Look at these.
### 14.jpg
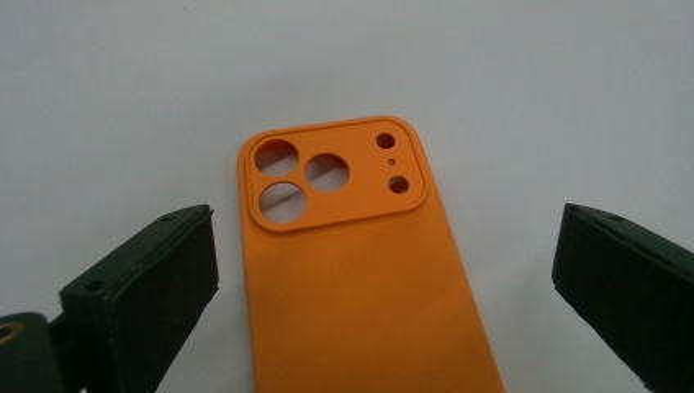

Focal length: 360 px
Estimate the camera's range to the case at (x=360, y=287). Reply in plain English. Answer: The distance from the camera to the case at (x=360, y=287) comes out to 121 mm.
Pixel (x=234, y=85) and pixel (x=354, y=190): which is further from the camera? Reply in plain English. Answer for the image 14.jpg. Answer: For pixel (x=234, y=85) versus pixel (x=354, y=190), the deeper object is pixel (x=234, y=85).
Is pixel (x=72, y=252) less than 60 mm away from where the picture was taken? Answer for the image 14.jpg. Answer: no
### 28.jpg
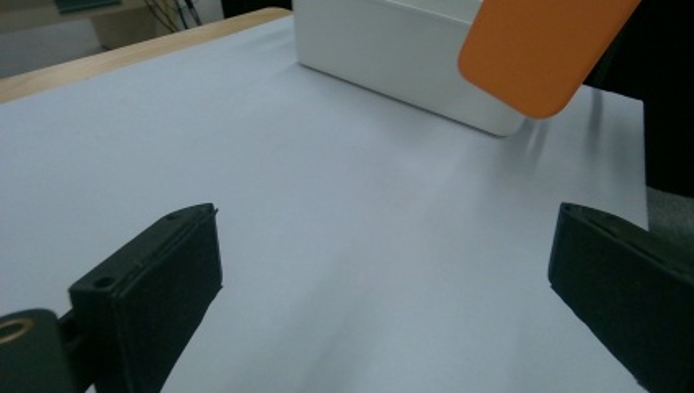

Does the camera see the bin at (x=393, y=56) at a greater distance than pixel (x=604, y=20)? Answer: yes
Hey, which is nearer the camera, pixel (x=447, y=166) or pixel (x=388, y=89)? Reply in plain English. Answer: Between pixel (x=447, y=166) and pixel (x=388, y=89), the one closer to the camera is pixel (x=447, y=166).
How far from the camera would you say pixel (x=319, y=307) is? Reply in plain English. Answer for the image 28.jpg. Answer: The depth of pixel (x=319, y=307) is 197 mm.
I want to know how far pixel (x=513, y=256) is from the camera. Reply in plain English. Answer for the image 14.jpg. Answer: Pixel (x=513, y=256) sits 139 mm from the camera.
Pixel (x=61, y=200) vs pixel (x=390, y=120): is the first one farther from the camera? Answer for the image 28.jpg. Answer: no
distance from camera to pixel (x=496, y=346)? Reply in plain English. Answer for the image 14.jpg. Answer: From where the picture was taken, pixel (x=496, y=346) is about 125 mm away.
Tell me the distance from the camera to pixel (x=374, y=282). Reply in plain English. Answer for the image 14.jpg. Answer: Pixel (x=374, y=282) appears at a camera distance of 122 mm.
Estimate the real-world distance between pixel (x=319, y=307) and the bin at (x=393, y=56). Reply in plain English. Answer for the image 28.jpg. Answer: The bin at (x=393, y=56) lies at a distance from pixel (x=319, y=307) of about 259 mm.
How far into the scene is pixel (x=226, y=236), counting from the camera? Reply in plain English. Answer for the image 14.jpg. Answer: The range from the camera to pixel (x=226, y=236) is 137 mm.
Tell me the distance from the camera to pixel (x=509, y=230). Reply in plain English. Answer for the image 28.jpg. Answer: Along the camera's viewing axis, pixel (x=509, y=230) is 257 mm out.
